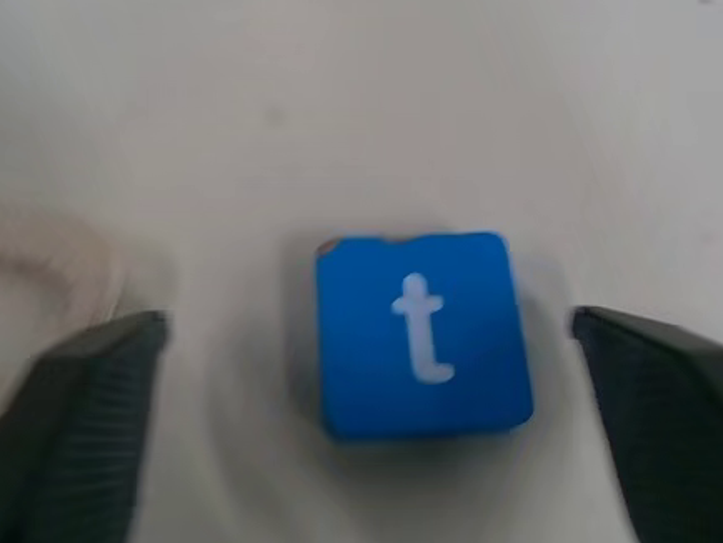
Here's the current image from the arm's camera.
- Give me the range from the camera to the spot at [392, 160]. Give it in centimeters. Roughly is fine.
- Somewhere near 13 cm.
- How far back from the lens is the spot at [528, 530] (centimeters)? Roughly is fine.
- Estimated at 11 cm.
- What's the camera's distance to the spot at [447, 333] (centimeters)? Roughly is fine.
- Its depth is about 11 cm.
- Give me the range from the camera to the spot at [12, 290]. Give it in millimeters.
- Somewhere near 114 mm.
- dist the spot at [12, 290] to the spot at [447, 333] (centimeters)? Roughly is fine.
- Roughly 8 cm in a straight line.
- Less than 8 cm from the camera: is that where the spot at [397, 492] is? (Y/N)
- N
